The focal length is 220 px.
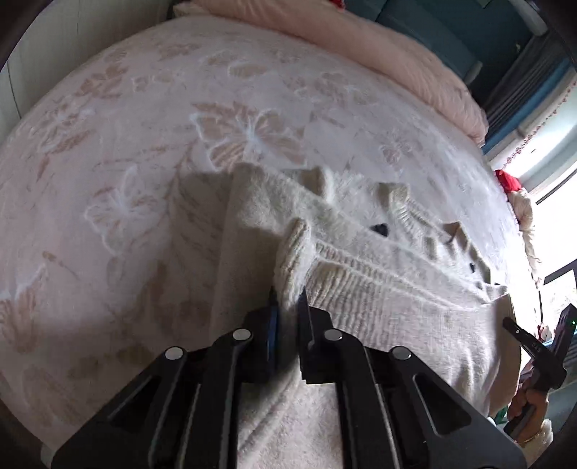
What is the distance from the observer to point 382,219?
0.228 meters

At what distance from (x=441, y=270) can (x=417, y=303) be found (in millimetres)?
76

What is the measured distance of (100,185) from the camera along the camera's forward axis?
133mm

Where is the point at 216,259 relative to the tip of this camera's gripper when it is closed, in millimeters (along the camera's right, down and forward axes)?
(-50, -18, 20)

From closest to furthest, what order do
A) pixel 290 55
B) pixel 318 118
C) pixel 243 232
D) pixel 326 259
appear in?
pixel 243 232, pixel 326 259, pixel 318 118, pixel 290 55

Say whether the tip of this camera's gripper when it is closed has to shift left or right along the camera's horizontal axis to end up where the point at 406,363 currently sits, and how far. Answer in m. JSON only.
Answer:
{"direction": "right", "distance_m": 0.041}

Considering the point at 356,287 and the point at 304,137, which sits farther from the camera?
the point at 304,137

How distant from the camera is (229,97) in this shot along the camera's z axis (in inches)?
9.37

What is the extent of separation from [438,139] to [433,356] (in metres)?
0.628

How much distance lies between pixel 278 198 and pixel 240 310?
0.091m

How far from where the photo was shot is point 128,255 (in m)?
0.125

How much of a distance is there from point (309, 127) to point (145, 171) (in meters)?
0.203

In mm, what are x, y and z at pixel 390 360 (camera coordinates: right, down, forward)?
(37, 45, 64)

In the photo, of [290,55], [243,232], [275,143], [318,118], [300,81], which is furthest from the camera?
[290,55]

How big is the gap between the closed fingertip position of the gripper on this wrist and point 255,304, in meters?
0.022

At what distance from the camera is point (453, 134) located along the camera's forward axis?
0.720m

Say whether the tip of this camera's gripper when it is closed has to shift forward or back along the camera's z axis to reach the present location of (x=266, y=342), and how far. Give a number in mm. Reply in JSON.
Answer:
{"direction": "back", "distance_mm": 55}

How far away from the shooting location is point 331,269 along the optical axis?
17.1 cm

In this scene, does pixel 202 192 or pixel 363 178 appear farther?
pixel 363 178

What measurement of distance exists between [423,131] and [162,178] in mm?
620

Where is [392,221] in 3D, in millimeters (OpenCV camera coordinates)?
(120, -15, 234)

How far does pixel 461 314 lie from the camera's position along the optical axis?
21.7 cm

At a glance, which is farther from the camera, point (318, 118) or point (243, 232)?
point (318, 118)

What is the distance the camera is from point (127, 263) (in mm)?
123

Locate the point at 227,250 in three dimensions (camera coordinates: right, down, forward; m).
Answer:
(-0.041, 0.010, 0.146)

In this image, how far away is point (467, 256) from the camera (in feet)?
0.898

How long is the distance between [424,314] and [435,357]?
5.7cm
